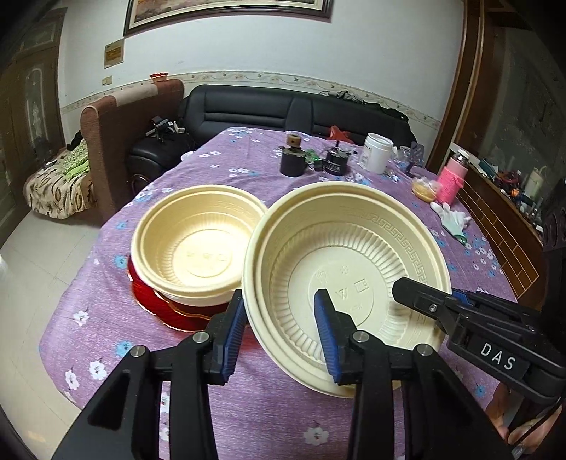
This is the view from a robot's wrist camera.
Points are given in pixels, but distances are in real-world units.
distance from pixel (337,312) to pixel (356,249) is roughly 8.8 centimetres
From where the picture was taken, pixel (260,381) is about 17.9 centimetres away.
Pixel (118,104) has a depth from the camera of 79.4 centimetres.
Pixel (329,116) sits 136.6 centimetres from the camera.
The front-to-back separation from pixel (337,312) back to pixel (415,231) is 5.2 centimetres.
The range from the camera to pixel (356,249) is 17.4 centimetres.
